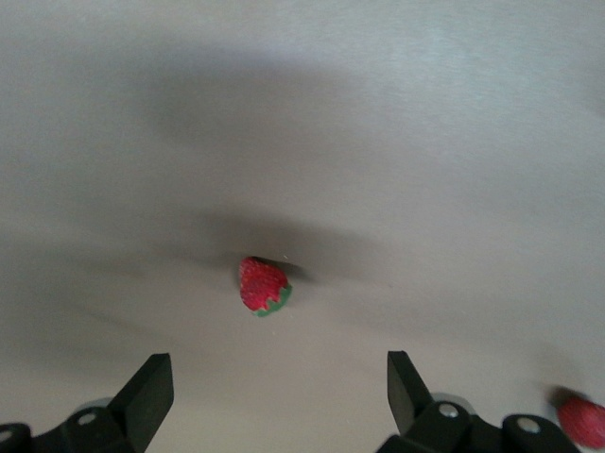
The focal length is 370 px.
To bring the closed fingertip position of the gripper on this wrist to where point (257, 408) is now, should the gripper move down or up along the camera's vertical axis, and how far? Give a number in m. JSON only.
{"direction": "down", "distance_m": 0.078}

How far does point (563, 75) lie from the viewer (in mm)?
179

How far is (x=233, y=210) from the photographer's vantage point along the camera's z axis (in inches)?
8.55

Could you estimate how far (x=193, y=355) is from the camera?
262mm

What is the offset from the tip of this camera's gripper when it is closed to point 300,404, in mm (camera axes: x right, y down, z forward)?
(7, 73, 110)

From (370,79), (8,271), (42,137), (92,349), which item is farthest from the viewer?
(92,349)

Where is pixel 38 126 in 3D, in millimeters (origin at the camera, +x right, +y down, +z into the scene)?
(-150, -57, 204)

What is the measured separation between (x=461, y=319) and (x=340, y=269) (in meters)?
0.087

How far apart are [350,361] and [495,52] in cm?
20.6

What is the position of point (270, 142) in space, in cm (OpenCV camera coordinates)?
(-1.9, -4.7, 20.0)

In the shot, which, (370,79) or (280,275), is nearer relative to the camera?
(370,79)

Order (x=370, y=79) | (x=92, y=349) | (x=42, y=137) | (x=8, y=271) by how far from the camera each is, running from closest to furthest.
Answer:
(x=370, y=79) < (x=42, y=137) < (x=8, y=271) < (x=92, y=349)

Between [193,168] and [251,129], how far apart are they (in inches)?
1.62

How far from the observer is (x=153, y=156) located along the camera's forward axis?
207 millimetres

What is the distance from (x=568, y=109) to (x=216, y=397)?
292 mm

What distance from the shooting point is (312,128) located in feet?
0.644

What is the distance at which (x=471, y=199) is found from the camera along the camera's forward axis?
0.205 meters

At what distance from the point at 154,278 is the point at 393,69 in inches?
7.52

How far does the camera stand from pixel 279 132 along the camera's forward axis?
0.649 ft

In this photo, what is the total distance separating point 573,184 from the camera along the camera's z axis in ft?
0.652

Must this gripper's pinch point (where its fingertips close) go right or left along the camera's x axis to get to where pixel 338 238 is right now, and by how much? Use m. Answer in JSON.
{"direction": "right", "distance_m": 0.031}

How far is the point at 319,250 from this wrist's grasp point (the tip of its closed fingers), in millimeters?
78

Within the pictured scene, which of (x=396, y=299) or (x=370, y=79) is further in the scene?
(x=396, y=299)

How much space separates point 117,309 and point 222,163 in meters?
0.131

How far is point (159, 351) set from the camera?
263mm

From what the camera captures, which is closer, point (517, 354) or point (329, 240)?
point (329, 240)

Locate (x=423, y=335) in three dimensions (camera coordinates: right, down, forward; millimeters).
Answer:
(79, 72, 243)
